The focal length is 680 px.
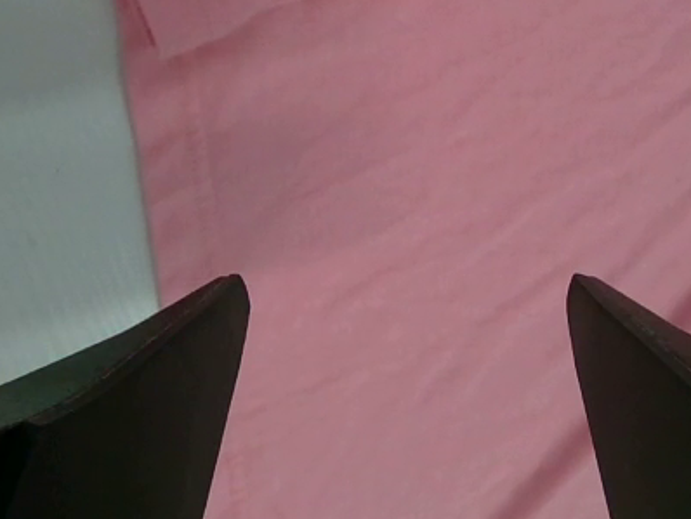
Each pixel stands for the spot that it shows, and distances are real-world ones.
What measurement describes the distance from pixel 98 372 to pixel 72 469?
17 millimetres

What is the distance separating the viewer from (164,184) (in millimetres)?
233

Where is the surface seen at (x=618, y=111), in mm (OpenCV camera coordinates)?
(110, -59, 261)

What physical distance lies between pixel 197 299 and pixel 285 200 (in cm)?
11.7

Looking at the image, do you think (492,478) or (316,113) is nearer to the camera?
(316,113)

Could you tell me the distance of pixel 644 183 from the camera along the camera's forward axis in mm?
276

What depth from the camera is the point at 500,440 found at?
30.5 centimetres

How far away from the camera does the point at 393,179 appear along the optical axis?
250mm

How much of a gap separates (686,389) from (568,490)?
0.268m

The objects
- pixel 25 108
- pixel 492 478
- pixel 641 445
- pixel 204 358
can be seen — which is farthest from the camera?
pixel 492 478

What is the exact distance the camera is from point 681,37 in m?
0.256

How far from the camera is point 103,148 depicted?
0.224m

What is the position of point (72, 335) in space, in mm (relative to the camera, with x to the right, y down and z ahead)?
(-93, 26, 244)

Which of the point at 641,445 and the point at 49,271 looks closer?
the point at 641,445

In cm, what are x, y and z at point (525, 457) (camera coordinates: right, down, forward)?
(8.3, 9.0, 31.2)

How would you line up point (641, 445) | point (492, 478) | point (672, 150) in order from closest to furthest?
point (641, 445) → point (672, 150) → point (492, 478)

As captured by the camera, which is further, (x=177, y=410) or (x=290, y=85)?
(x=290, y=85)

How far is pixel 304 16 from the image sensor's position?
22.3 centimetres

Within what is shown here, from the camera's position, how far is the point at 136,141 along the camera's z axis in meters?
0.226

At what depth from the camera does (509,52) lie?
24.3cm

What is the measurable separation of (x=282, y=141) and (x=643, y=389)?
16.3 cm

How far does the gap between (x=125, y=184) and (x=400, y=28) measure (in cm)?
10.6

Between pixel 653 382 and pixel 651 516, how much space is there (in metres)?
0.020
